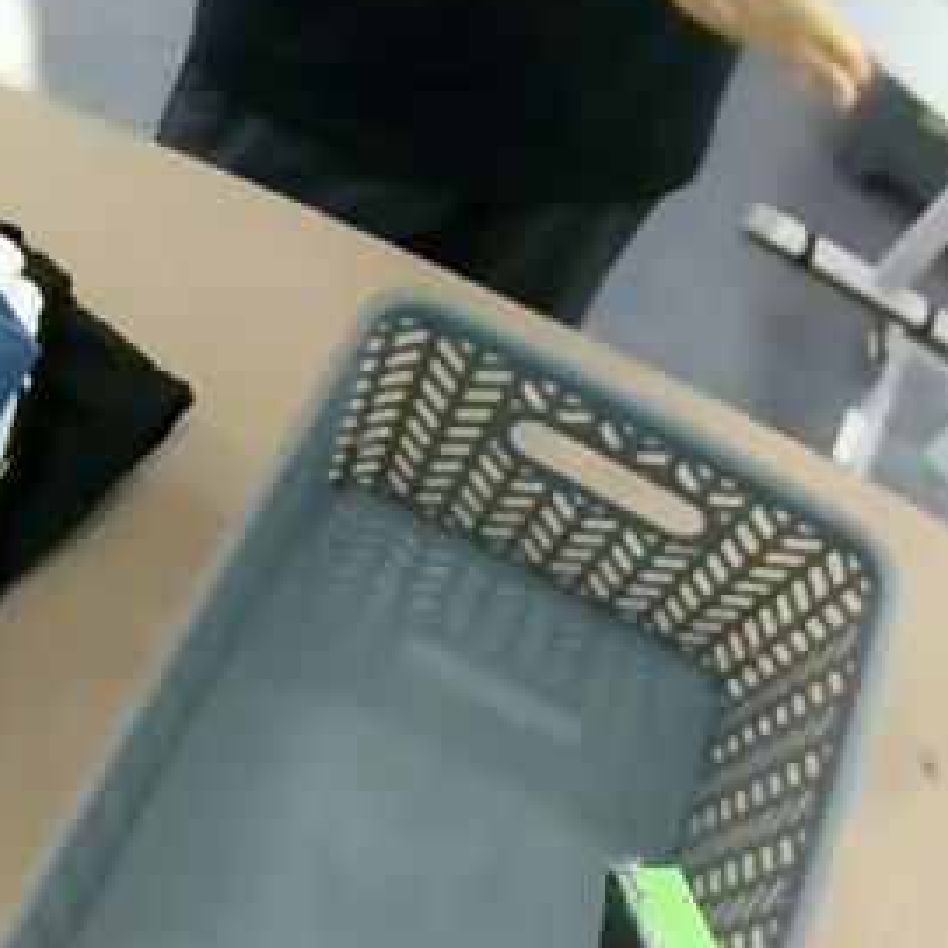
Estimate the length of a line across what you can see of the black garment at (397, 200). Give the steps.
Physical size ≈ 31.7 cm
Endpoints: (158, 133), (613, 261)
Apparent size = sqrt((613 - 158)^2 + (261 - 133)^2) = 473 px
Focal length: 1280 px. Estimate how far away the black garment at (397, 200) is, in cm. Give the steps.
Depth = focal length * physical size / apparent size = 1280 * 31.7 / 473 = 85.8 cm
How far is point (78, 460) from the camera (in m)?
0.511
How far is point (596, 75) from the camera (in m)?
0.637
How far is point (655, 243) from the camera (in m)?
1.896
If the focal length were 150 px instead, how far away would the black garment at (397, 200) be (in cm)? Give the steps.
Depth = focal length * physical size / apparent size = 150 * 31.7 / 473 = 10.1 cm
